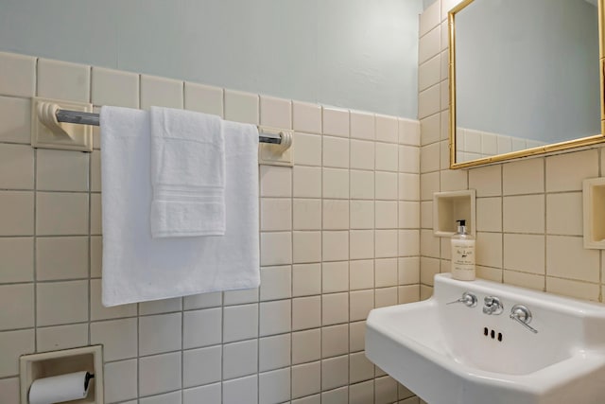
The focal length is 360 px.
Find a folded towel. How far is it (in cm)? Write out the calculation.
Pixel: (172, 254)
Edges: (102, 109), (219, 289)
Span in the image = sqrt((219 - 102)^2 + (289 - 109)^2) = 215 px
Physical span: about 48.5 cm
Depth = focal length * physical span / span in the image = 360 * 48.5 / 215 = 81.2 cm
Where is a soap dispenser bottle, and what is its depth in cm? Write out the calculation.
Pixel: (462, 254)
Edges: (461, 220), (463, 280)
Span in the image = sqrt((463 - 461)^2 + (280 - 220)^2) = 60 px
Physical span: about 16.8 cm
Depth = focal length * physical span / span in the image = 360 * 16.8 / 60 = 100.8 cm
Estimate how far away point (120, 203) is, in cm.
77.5
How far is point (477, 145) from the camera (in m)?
1.038
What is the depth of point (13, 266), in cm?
79.4
